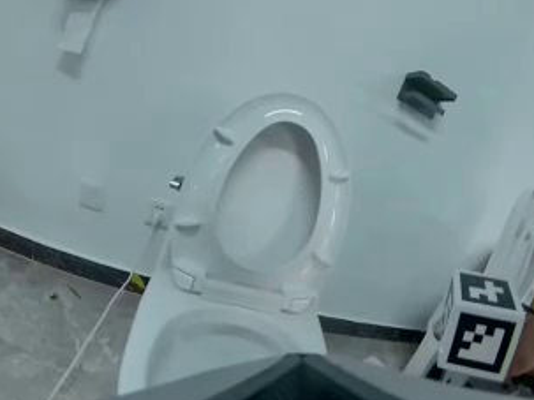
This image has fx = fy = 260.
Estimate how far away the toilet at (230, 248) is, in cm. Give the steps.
Physical size ≈ 35.4 cm
Edge pixels: (168, 238), (333, 266)
Apparent size = √((333 − 168)² + (266 − 238)²) = 167 px
Depth = focal length × physical size / apparent size = 260 × 35.4 / 167 = 55.1 cm
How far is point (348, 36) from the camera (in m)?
0.759
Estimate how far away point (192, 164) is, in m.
0.489
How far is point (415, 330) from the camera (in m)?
1.296
